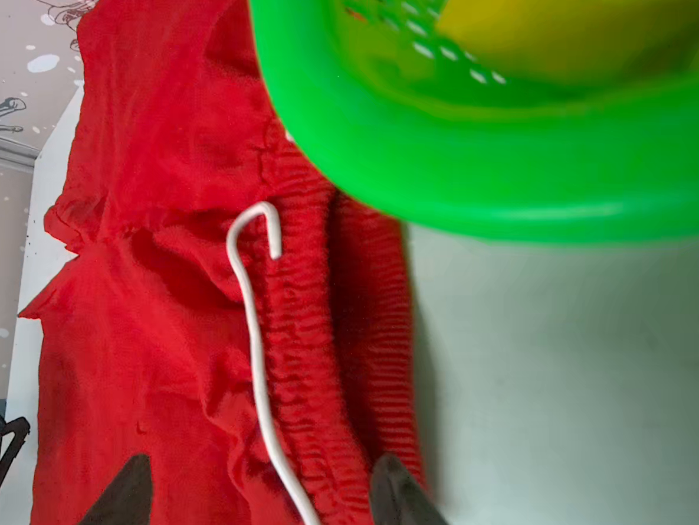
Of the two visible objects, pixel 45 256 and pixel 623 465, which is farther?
pixel 45 256

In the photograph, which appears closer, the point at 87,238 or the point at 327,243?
the point at 327,243

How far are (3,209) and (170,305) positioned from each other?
0.779 metres

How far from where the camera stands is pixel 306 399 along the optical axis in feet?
0.507

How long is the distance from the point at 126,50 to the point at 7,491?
616 mm

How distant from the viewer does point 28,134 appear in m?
0.675

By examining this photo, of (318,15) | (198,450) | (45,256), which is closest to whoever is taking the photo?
(318,15)

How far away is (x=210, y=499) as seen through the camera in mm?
192

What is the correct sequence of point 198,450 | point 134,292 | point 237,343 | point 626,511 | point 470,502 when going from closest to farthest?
point 626,511 → point 470,502 → point 237,343 → point 198,450 → point 134,292

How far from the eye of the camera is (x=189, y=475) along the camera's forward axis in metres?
0.204

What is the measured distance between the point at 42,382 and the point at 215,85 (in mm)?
437

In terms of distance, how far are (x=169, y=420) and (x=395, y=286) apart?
0.164 metres

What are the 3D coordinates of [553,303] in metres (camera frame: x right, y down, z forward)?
(0.060, 0.012, 0.141)

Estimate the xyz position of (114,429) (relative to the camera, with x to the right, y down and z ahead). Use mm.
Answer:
(-191, 128, 295)

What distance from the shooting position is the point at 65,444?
0.370m

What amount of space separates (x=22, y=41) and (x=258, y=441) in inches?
26.63

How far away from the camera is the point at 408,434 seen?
0.148 m

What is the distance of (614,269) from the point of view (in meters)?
0.133

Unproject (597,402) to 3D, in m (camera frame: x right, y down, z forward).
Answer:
(0.067, 0.036, 0.131)

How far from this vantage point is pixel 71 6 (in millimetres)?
465

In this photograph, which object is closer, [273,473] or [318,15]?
[318,15]

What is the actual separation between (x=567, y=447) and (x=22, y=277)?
2.964 ft

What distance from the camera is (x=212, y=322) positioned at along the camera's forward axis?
0.183 m
